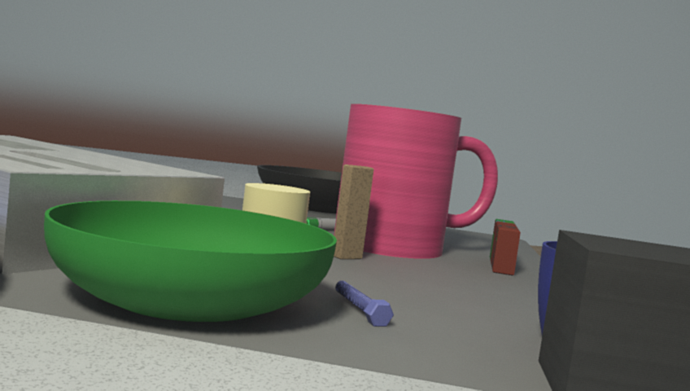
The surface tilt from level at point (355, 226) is 90°.
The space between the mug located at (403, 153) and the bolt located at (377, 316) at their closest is 4.9 inches.
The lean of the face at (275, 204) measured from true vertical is 0°.
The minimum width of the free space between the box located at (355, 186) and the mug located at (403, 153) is 0.9 inches.
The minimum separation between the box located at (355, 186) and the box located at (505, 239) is 3.2 inches.
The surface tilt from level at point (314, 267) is 83°.
